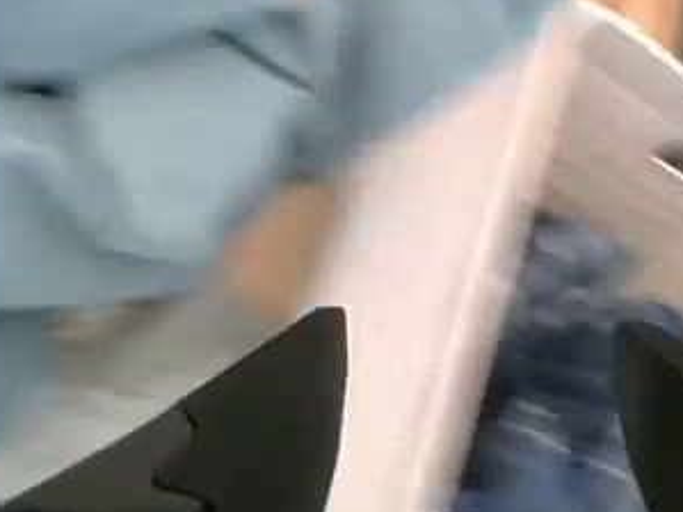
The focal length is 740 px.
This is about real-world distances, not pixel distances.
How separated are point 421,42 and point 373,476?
0.903 feet

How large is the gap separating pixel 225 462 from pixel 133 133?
0.246m

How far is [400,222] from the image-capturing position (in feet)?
1.070

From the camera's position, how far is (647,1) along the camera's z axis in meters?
0.620

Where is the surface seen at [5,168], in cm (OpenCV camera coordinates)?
(-11.7, -3.1, 26.7)

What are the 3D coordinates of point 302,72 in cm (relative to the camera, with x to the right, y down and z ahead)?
(-1.8, -8.9, 35.9)

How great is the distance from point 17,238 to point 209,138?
82mm

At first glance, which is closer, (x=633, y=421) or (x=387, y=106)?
(x=633, y=421)

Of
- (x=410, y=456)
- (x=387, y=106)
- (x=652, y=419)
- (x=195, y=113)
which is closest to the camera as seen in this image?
(x=652, y=419)

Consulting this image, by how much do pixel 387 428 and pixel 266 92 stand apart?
0.533ft

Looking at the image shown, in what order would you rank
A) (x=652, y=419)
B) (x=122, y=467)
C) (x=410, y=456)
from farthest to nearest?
(x=410, y=456)
(x=652, y=419)
(x=122, y=467)

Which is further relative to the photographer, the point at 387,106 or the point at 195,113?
the point at 387,106

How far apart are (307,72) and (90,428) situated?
0.205 m

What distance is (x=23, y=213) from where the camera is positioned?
10.65 inches

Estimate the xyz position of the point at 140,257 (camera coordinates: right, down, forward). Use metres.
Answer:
(-0.077, 0.000, 0.295)

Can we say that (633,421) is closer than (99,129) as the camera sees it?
Yes

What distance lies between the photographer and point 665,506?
8.8 cm

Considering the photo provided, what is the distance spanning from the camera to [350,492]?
25.4 cm

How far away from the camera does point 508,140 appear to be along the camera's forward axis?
0.248 m

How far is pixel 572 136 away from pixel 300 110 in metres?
0.130

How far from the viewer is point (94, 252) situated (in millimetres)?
289

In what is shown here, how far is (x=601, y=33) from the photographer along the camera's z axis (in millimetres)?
278

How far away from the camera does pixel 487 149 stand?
26.4 cm
